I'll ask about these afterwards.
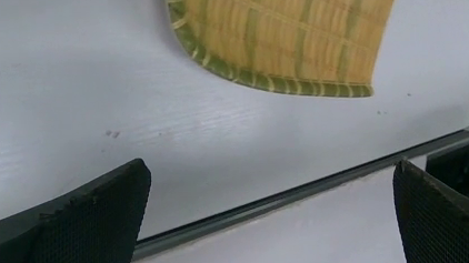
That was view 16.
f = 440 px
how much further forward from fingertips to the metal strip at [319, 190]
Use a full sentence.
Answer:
The remaining forward travel before the fingers are even with the metal strip at [319, 190] is 12.6 centimetres.
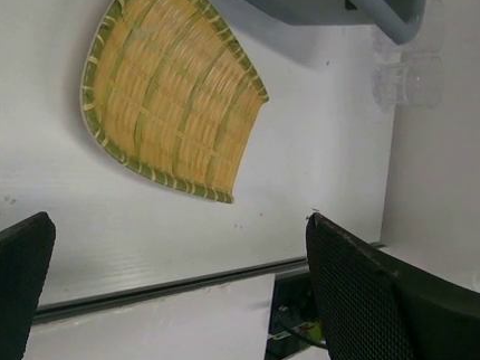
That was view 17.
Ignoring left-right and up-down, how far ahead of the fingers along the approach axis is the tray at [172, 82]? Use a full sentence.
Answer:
For the fingertips to be even with the tray at [172, 82], the arm must advance 23.4 centimetres.
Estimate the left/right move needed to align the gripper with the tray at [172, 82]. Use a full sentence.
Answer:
Seen from the wrist camera, the tray at [172, 82] is offset from the fingertips by 1.6 centimetres to the left.
